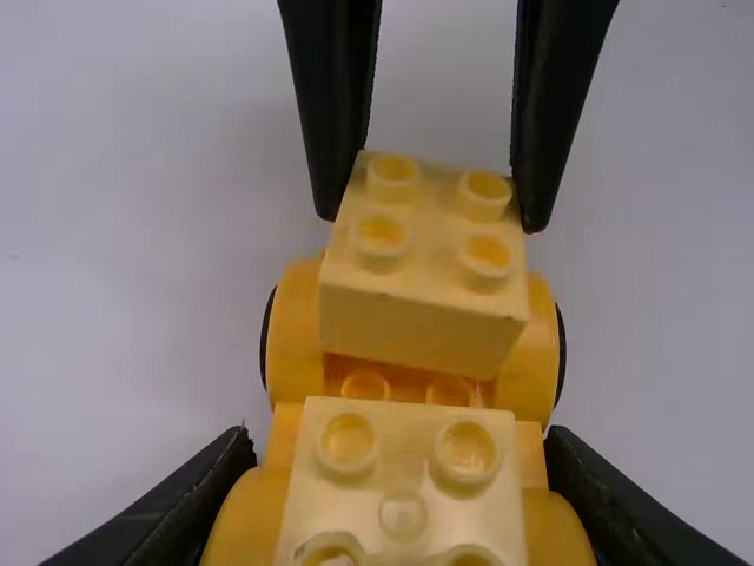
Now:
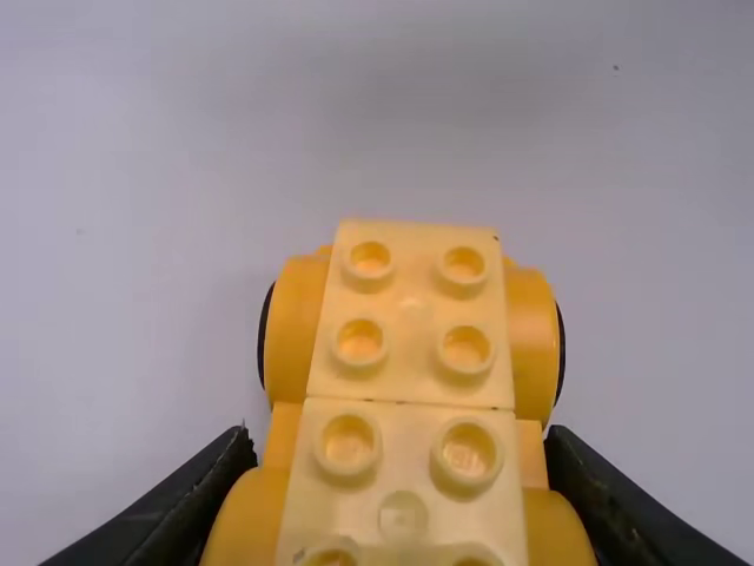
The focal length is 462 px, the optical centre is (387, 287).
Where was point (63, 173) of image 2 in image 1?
[2, 205]
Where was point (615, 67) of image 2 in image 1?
hidden
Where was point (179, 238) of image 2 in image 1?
[118, 254]
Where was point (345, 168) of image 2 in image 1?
[280, 172]
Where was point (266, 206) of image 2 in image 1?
[203, 216]
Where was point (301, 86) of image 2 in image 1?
[236, 101]
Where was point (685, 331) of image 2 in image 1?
[615, 292]
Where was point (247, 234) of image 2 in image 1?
[184, 243]
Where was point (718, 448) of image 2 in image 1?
[649, 399]
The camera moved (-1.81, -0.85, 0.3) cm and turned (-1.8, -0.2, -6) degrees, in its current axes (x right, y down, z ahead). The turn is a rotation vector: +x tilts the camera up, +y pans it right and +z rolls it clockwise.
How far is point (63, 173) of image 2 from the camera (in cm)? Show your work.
In image 1: (2, 205)
Lens distortion: small
Without the rotation = (2, 205) rotated by (1.8, 0.2, 6) degrees = (13, 150)
Shift in x = 13 - 63 = -50 px
Pixels from centre = 13 - 387 = -374 px
Depth = (focal length × move right - pixels from centre × move ahead) / shift = (462 × (-1.81) - (-374) × 0.3) / (-50) = (-836.22 - (-112.2)) / (-50) = -724.02 / (-50) = 14.5 cm
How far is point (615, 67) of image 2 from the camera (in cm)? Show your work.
In image 1: hidden, so can't triangulate
Depth by eye ≈ 21.1 cm
